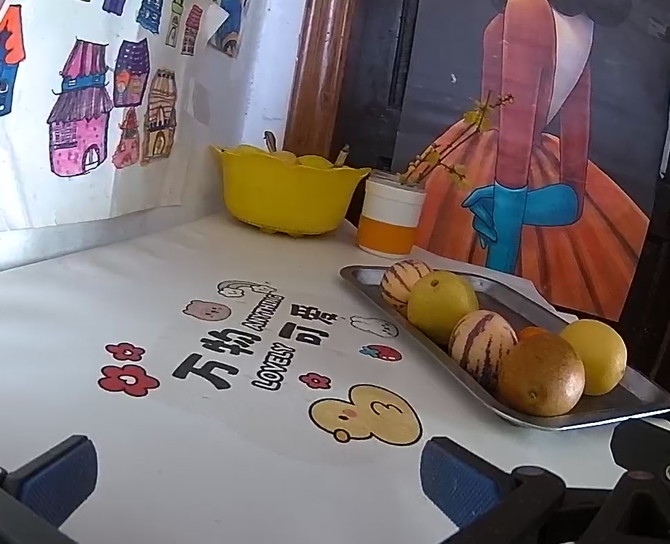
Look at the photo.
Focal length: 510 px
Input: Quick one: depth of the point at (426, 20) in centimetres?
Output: 92 centimetres
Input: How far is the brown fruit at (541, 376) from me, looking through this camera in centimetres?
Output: 27 centimetres
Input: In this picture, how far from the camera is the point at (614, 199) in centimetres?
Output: 97 centimetres
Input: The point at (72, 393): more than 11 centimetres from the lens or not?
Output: yes
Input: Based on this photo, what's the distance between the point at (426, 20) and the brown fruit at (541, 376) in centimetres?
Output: 86 centimetres
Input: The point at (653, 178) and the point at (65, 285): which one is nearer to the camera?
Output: the point at (65, 285)
